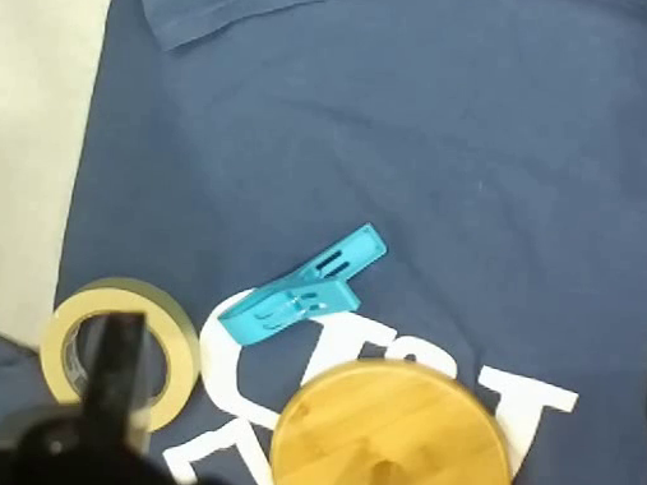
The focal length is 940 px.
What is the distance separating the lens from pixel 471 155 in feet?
1.937

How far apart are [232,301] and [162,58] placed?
175mm

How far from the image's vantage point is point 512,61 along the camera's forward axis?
1.873ft

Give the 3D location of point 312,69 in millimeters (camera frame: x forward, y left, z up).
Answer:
(583, 8, 108)

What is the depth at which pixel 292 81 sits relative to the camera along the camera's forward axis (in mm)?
587

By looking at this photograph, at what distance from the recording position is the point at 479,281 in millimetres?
616

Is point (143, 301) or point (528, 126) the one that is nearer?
point (528, 126)

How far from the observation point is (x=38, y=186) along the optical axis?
0.651m

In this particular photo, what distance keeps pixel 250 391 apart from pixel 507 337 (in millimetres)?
181

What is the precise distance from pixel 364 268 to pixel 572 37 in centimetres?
18.9

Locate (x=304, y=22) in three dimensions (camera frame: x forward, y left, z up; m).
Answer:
(0.574, 0.012, 0.135)

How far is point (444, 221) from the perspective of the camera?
60.6 centimetres

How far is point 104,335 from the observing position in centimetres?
14.0

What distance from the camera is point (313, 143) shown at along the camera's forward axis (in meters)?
0.599

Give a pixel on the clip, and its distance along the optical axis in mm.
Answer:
(300, 289), 619 mm

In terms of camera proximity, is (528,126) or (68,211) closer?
(528,126)

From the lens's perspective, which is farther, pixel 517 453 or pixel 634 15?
pixel 517 453

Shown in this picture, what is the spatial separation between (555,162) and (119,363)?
0.490 m
